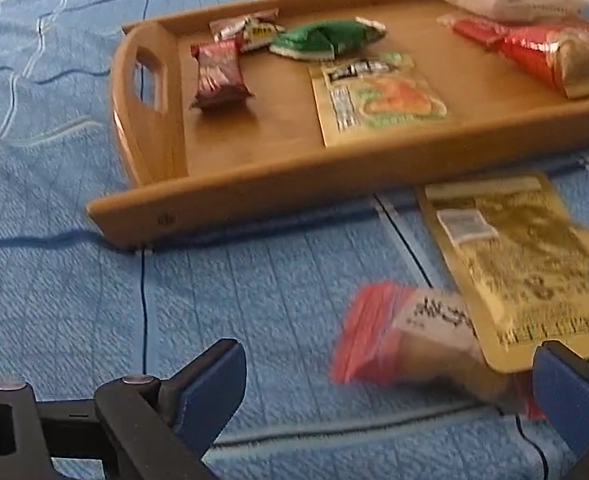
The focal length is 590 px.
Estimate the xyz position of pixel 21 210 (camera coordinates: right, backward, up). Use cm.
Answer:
(-14.0, -27.5, 1.3)

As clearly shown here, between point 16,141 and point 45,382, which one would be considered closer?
point 45,382

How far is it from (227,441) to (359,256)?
0.094 metres

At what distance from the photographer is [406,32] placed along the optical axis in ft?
1.289

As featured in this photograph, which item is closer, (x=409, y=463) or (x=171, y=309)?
(x=409, y=463)

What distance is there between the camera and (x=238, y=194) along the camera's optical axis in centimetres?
24.3

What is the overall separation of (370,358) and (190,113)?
0.678ft

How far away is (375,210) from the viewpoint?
252mm

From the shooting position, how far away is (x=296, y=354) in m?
0.193

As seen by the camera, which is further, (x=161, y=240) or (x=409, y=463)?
(x=161, y=240)

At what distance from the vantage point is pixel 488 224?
0.231 meters

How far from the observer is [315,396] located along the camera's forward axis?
0.179 metres

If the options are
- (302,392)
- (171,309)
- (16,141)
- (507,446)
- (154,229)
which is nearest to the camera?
(507,446)

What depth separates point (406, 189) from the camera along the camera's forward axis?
0.856 feet

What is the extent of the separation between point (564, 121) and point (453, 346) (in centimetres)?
15.1

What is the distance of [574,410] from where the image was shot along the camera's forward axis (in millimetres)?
104

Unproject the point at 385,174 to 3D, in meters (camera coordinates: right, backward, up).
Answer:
(0.039, -0.253, 0.029)

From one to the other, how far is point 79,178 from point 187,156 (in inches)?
2.39

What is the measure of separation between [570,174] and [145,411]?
23.6cm

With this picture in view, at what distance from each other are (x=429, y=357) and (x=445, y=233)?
0.078 m

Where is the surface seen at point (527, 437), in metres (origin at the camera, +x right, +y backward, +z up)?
(0.064, -0.151, -0.057)

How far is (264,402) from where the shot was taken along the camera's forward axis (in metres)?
0.180

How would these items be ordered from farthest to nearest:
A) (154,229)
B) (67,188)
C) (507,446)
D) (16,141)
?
(16,141) > (67,188) > (154,229) > (507,446)
